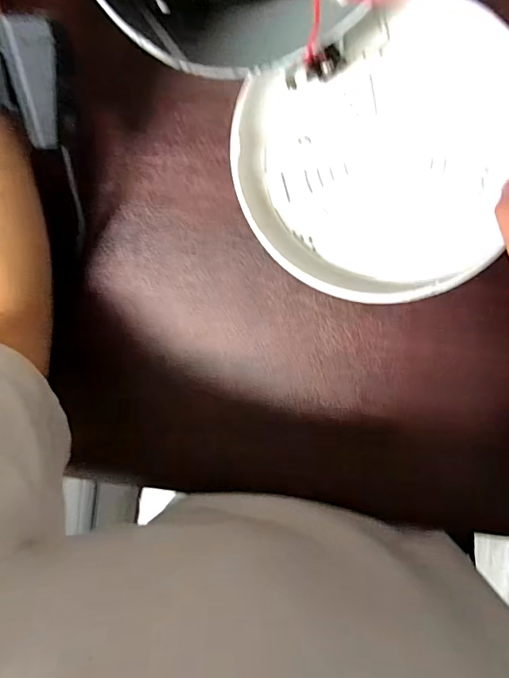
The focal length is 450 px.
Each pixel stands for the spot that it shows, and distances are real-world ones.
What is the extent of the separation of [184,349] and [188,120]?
18.0 centimetres

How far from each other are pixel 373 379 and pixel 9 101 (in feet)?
0.985

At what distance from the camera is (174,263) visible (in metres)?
0.358

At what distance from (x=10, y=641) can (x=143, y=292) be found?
0.785 feet

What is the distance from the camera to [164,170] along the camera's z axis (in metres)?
0.357

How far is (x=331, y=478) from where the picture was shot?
355 mm

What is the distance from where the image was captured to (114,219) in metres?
0.363

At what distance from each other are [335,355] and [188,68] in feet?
0.696

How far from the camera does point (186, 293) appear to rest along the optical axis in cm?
35.9

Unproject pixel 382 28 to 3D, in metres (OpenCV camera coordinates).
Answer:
(0.090, -0.220, 0.312)

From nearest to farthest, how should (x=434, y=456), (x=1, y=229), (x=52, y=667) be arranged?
(x=52, y=667), (x=1, y=229), (x=434, y=456)

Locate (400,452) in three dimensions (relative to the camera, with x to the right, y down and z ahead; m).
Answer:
(0.113, 0.088, 0.346)

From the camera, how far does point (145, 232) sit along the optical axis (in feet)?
1.180

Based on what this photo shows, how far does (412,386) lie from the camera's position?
0.339m

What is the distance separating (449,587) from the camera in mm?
274

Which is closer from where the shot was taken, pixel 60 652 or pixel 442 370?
pixel 60 652

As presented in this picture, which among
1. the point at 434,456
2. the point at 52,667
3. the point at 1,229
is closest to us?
the point at 52,667

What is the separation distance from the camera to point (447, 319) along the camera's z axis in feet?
1.056

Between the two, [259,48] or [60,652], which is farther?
[259,48]

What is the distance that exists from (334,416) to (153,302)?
169 millimetres

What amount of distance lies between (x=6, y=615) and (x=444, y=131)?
0.375 m

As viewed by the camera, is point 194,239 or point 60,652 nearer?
point 60,652

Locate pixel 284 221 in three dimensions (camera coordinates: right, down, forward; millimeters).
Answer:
(23, -88, 337)
